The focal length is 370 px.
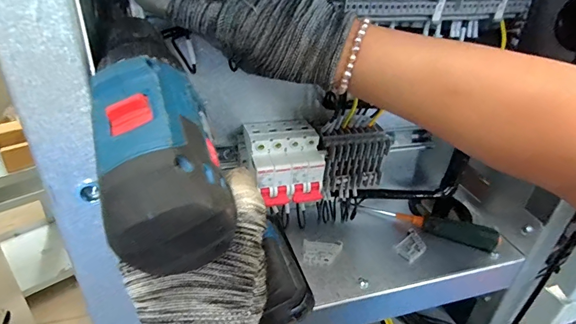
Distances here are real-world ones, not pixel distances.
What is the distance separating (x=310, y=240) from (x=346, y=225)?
0.203 feet

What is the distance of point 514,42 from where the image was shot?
0.395 metres

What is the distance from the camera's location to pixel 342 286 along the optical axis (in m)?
0.387

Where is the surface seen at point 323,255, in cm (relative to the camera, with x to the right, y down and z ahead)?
(4.0, 10.4, 41.2)

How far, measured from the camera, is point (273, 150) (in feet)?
1.222

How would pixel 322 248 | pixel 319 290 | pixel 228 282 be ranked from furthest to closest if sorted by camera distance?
pixel 322 248 → pixel 319 290 → pixel 228 282

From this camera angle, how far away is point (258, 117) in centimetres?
40.6

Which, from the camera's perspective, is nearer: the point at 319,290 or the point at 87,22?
the point at 87,22

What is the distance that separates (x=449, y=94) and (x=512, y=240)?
0.312 metres

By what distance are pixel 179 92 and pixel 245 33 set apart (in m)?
0.106

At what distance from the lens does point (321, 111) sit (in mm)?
418

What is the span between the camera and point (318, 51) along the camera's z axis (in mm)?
271

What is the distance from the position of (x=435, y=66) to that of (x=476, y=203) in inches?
12.87

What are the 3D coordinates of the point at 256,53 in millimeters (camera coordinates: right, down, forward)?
(-23, -77, 263)

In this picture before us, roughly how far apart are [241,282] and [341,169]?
0.263 m

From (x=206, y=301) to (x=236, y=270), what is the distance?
0.061ft

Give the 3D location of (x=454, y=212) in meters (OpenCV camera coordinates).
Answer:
(0.236, 0.071, 0.520)

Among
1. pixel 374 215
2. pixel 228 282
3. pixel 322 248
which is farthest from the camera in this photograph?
pixel 374 215

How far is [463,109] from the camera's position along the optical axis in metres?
0.245

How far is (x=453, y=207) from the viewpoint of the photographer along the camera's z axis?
524 millimetres

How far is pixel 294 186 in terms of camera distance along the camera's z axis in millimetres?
377

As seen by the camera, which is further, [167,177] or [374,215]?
[374,215]
